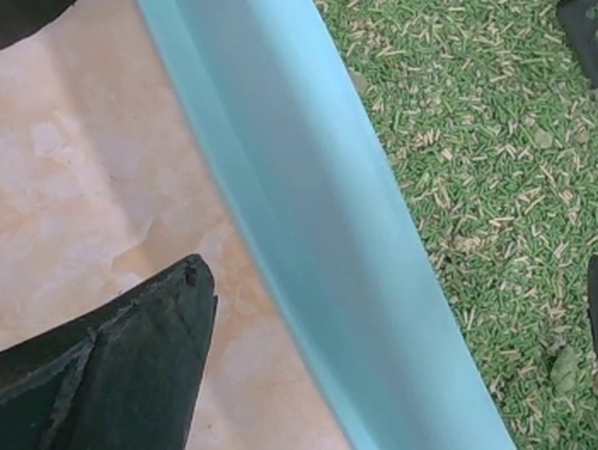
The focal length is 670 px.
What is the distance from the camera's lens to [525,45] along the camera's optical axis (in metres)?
0.33

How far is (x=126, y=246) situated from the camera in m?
0.34

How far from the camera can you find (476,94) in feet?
1.05

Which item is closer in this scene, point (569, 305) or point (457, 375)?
point (457, 375)

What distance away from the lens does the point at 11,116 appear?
13.76 inches

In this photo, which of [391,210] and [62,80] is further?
[62,80]

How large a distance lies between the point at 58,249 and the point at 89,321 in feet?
0.78

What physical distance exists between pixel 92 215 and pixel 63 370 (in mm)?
259

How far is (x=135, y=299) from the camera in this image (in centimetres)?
12.2

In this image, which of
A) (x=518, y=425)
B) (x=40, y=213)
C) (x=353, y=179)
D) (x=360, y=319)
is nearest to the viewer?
(x=353, y=179)

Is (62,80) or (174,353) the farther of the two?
(62,80)

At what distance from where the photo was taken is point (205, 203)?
0.34 metres

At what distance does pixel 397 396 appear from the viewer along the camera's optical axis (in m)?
0.20

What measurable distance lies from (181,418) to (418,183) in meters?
0.20

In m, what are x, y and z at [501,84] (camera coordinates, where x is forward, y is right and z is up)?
(0.321, 0.102, 0.071)

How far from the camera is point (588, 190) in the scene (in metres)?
0.32

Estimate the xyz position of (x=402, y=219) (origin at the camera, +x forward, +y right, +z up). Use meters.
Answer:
(0.184, 0.029, 0.002)

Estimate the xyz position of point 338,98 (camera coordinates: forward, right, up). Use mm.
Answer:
(180, 11, 35)

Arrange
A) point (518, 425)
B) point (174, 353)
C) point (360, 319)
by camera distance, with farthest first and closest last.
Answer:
point (518, 425), point (360, 319), point (174, 353)

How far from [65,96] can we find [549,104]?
0.24 m

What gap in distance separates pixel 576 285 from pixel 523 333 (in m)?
0.04

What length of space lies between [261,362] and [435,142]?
0.14 meters

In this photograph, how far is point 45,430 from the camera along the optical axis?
8.7cm
